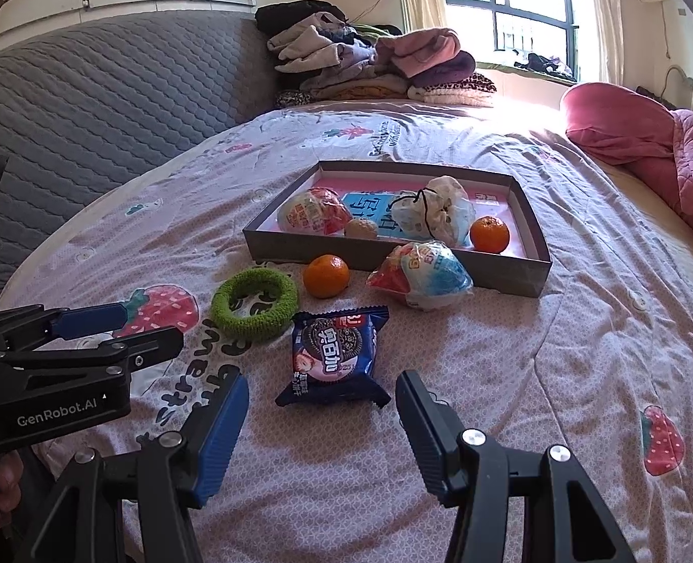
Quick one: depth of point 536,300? About 0.238 metres
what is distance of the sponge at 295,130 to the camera The camera can't see the sponge from here.
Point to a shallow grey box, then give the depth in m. 362,250, 0.274 metres
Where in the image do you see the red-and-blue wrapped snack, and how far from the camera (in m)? 420,273, 0.212 metres
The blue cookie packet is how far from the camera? About 0.183 metres
